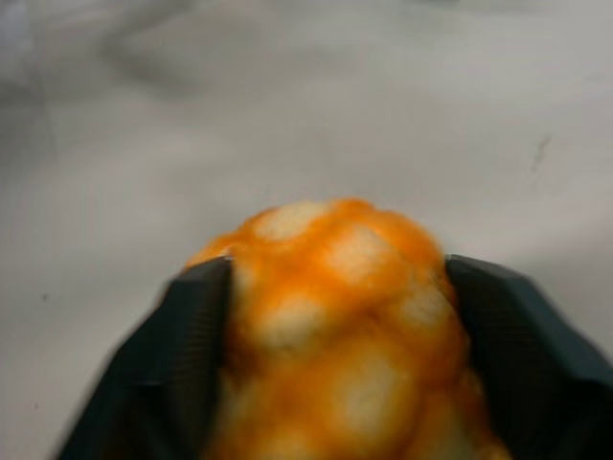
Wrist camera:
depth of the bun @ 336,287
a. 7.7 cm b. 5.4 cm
a
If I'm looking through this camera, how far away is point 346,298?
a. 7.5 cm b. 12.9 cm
a
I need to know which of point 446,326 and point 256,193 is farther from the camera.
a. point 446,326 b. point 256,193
b
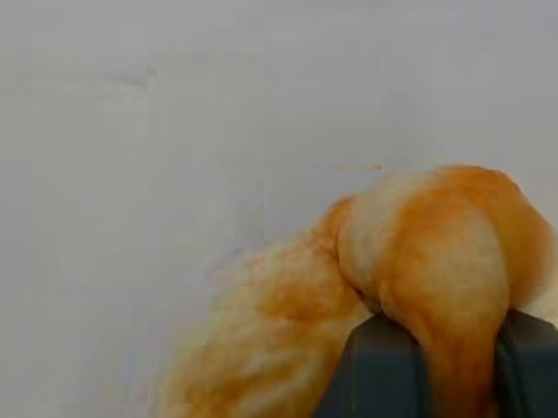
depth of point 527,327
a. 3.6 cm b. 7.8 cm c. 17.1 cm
b
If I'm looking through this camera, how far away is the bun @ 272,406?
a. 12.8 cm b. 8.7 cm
b
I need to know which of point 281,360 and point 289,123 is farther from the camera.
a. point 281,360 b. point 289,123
b
